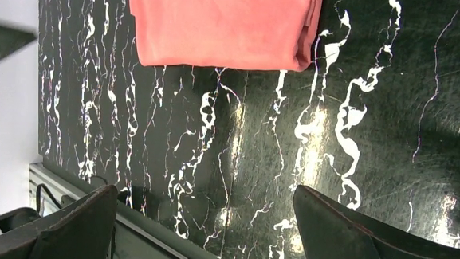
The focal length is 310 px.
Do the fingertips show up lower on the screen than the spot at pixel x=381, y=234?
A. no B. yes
A
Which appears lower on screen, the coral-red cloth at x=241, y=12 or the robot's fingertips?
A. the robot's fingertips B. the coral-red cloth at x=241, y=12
A
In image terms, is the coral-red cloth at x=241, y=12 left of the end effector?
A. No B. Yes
A
